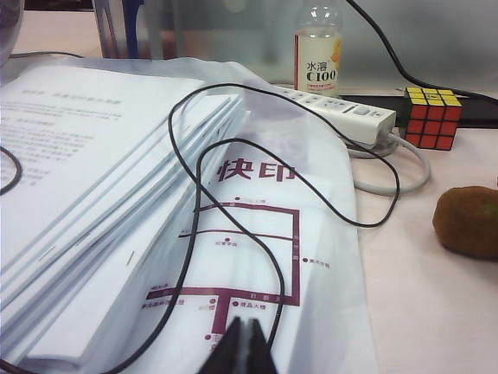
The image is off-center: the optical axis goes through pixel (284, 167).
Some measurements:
**Give me the position of the power strip, taking the gripper's closed fingertip point as the reference, in inches along the camera axes (x right, y up, z backward).**
(3.9, 3.5, -14.0)

